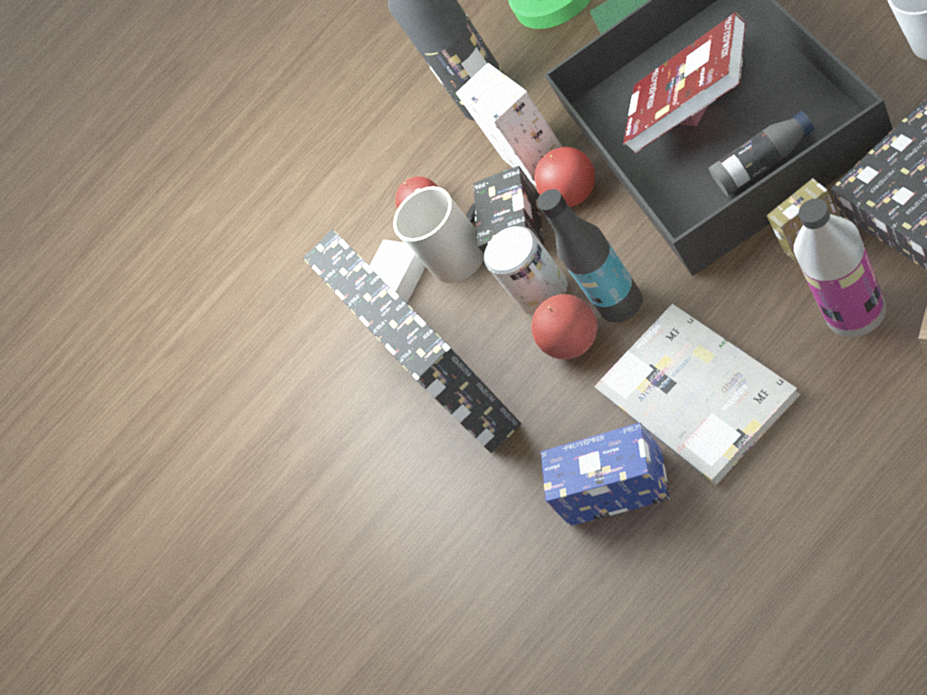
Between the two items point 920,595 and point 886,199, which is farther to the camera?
point 886,199

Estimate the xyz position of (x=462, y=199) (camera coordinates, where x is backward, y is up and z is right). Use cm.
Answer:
(-182.3, 22.0, -0.2)

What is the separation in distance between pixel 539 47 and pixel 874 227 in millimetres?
682

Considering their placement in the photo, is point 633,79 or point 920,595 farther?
point 633,79

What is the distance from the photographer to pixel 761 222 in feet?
5.03

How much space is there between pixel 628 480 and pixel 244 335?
76.1 cm

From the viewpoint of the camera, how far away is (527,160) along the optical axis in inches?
67.50

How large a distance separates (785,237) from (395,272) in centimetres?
57.1

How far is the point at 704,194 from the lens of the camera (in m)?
1.61

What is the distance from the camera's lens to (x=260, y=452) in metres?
1.75

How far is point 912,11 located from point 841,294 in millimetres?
457

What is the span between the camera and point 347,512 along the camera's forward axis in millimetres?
1623

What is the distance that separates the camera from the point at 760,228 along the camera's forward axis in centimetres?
154.1

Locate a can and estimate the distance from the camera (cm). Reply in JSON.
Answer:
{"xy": [524, 268], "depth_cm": 155.7}

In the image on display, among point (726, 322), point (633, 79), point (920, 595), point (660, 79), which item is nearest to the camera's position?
point (920, 595)

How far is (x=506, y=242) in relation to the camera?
1.58m

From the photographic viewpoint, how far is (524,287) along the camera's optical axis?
158.4cm

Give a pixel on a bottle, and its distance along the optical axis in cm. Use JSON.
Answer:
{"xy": [759, 153], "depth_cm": 155.2}

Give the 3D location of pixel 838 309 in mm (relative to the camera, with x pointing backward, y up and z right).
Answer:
(-1362, 43, 418)
